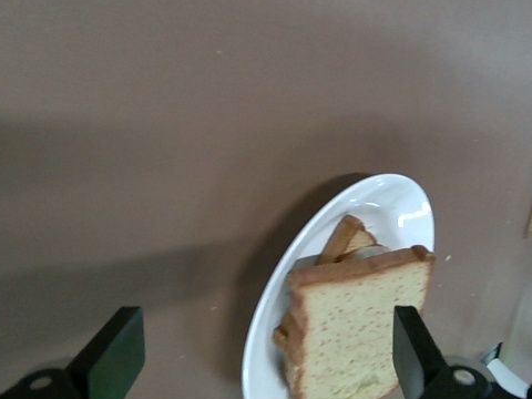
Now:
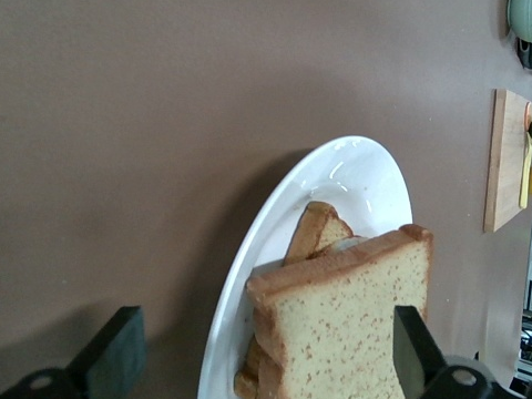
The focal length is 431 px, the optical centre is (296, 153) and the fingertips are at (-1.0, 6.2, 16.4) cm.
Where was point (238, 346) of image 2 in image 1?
[279, 309]
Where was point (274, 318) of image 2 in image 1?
[302, 300]
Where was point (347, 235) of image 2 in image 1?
[371, 243]
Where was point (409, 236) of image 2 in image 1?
[416, 256]
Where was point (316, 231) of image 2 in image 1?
[346, 239]
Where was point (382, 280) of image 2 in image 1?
[387, 286]
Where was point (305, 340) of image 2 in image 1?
[323, 318]
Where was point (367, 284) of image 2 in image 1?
[374, 287]
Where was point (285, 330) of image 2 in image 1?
[309, 309]
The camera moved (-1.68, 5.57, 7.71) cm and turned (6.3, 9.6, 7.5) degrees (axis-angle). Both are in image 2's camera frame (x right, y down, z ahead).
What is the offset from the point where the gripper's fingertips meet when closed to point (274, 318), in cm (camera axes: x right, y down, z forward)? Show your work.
In image 1: (302, 300)
Lens distortion: small
Without the rotation = (302, 300) rotated by (-6.3, -9.6, -7.5) degrees = (252, 359)
Shift in y = 359 − 318 = 41 px
Pixels from centre = 359 − 153 = 206 px
Depth = (focal length × move down − pixels from centre × move ahead) / shift = (431 × 5.57 − 206 × 7.71) / 41 = (2400.67 − 1588.26) / 41 = 812.41 / 41 = 19.8 cm
Right of the camera = (x − centre x) × depth / focal length = (274 − 296) × 19.8 / 431 = -1.0 cm
Down from the camera = (y − centre y) × depth / focal length = (318 − 153) × 19.8 / 431 = 7.6 cm
From the fingertips = (right, down, depth) − fingertips = (-1.0, 7.6, 19.8) − (-1.0, 6.2, 16.4) = (0.0, 1.4, 3.4) cm
Between the fingers? no
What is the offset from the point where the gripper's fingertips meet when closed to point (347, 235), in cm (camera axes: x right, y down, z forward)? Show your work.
In image 1: (371, 243)
Lens distortion: small
Without the rotation = (371, 243) rotated by (-6.3, -9.6, -7.5) degrees = (314, 286)
Shift in y = 286 − 235 = 51 px
Pixels from centre = 286 − 153 = 133 px
Depth = (focal length × move down − pixels from centre × move ahead) / shift = (431 × 5.57 − 133 × 7.71) / 51 = (2400.67 − 1025.43) / 51 = 1375.24 / 51 = 27.0 cm
Right of the camera = (x − centre x) × depth / focal length = (347 − 296) × 27.0 / 431 = 3.2 cm
Down from the camera = (y − centre y) × depth / focal length = (235 − 153) × 27.0 / 431 = 5.1 cm
From the fingertips = (right, down, depth) − fingertips = (3.2, 5.1, 27.0) − (-1.0, 6.2, 16.4) = (4.2, -1.1, 10.6) cm
Between the fingers? no
